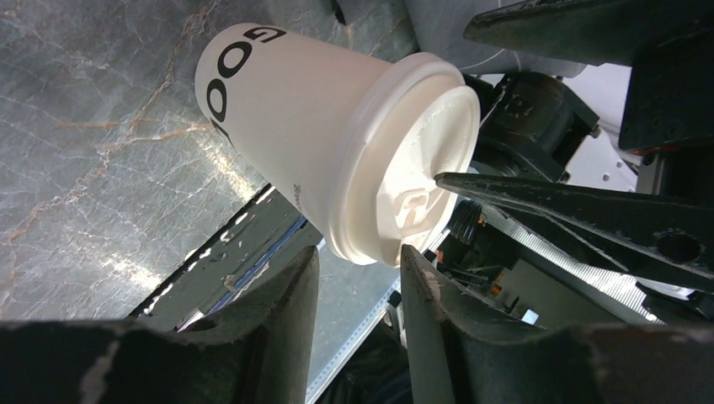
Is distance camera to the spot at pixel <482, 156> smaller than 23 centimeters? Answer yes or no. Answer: no
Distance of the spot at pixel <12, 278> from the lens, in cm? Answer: That's 16.2 centimeters.
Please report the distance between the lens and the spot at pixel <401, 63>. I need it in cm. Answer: The spot at pixel <401, 63> sits about 11.1 centimeters away.
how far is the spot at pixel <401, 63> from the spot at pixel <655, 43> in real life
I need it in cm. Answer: Roughly 10.7 centimeters in a straight line.
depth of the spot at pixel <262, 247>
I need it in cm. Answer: Estimated at 30.1 centimeters.
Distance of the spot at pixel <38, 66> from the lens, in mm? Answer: Approximately 131 millimeters.
